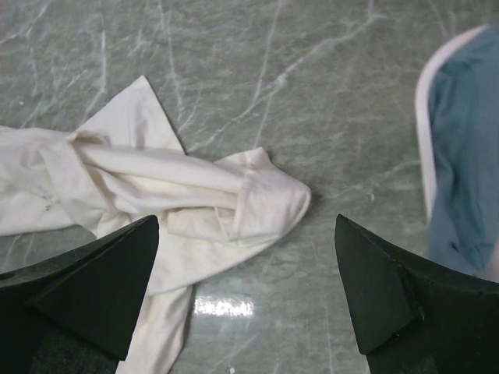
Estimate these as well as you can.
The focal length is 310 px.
Relative to where the hand is now, is the cloth at x=115, y=171 left or right? Left
